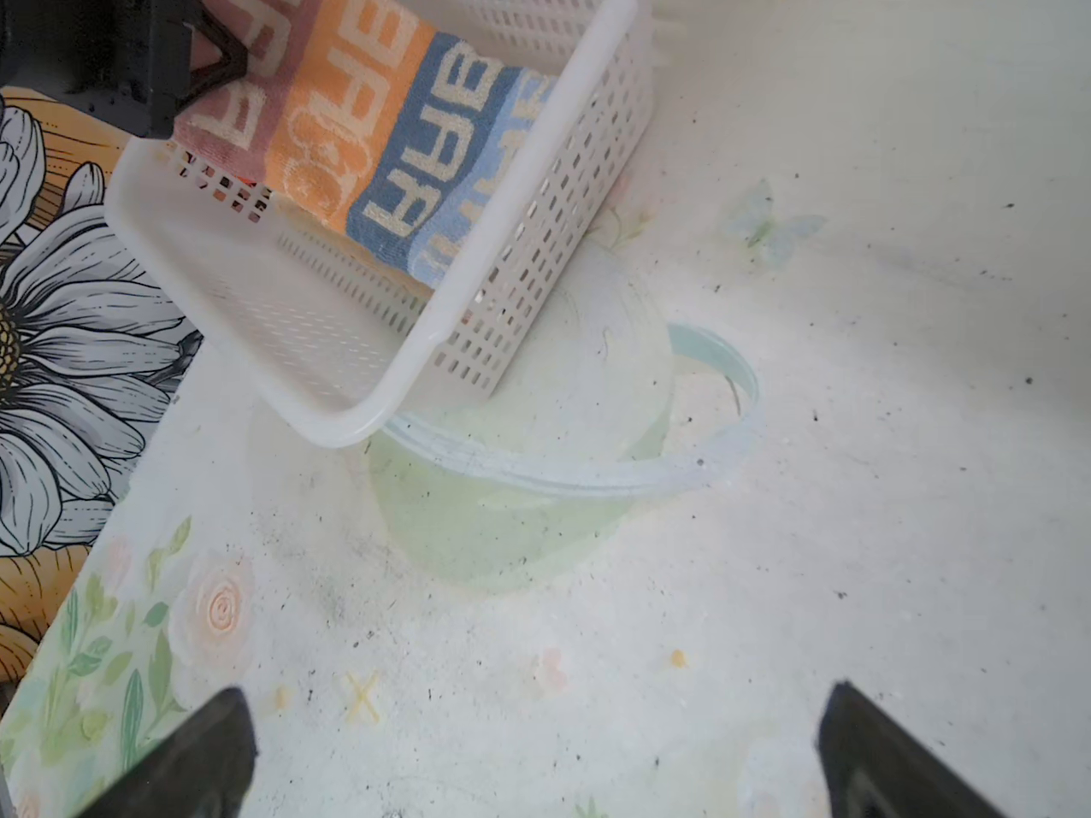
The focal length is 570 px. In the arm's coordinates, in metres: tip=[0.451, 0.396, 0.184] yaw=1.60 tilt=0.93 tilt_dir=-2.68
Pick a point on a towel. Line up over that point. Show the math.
Towel: pixel (371, 116)
Going straight down, the gripper lands at: (733, 657)
Gap right in the image ≈ -0.163 m
Gap up in the image ≈ 0.276 m
Image right, in the arm's axes = (cos(yaw), sin(yaw)) = (cos(1.60), sin(1.60)) = (-0.029, 1.000)
Image up, in the arm's axes = (-sin(yaw), cos(yaw)) = (-1.000, -0.029)
Move = gap right · image right + gap up · image up = -0.163 · (-0.029, 1.000) + 0.276 · (-1.000, -0.029) = (-0.271, -0.171) m
Goal = tip + move = (0.451, 0.396) + (-0.271, -0.171) = (0.180, 0.225) m
Distance to move = √((-0.271)² + (-0.171)²) = 0.320 m
Lined up before moving (within 0.02 m)? 0.320 ≥ 0.02, so no
